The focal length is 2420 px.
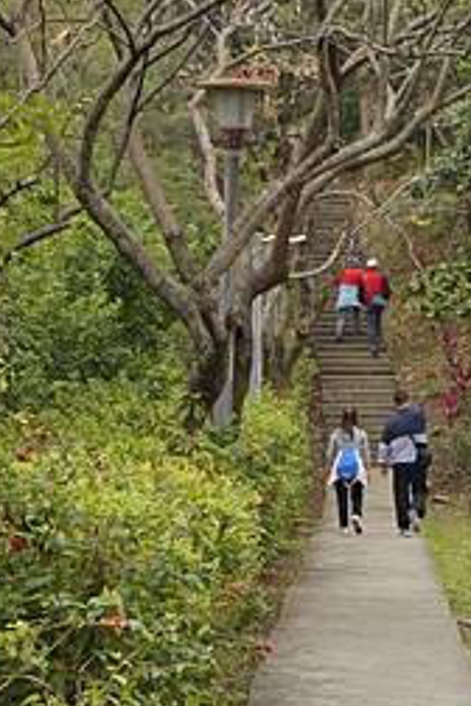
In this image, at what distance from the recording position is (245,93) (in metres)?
17.0

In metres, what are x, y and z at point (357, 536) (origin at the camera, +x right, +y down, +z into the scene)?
(1.25, 1.87, 24.85)

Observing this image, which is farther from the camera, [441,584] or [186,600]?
[441,584]

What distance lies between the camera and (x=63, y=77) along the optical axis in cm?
2092

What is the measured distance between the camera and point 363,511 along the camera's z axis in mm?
28036

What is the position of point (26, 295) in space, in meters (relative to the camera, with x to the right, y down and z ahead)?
(-1.66, -0.46, 19.36)

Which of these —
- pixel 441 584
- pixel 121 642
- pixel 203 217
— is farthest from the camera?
pixel 203 217

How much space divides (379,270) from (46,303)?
802 inches

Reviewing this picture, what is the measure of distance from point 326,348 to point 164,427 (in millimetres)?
23225

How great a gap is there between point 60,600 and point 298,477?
51.3 ft

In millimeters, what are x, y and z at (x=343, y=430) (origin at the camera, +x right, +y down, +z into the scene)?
(1121, 799, 25204)

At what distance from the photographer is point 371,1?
18.8m

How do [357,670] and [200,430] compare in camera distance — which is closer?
[357,670]

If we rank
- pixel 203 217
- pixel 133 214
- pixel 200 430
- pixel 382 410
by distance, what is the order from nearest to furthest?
pixel 200 430 → pixel 133 214 → pixel 203 217 → pixel 382 410

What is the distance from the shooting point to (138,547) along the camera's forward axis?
788 cm

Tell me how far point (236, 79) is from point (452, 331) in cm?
2111

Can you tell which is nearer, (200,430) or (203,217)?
(200,430)

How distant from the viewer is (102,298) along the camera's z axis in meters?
20.6

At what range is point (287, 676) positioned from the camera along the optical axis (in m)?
12.9

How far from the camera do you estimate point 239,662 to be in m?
11.7

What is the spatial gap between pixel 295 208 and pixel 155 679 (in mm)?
9297

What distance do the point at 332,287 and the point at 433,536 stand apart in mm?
12768

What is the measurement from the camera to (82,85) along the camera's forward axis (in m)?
25.8
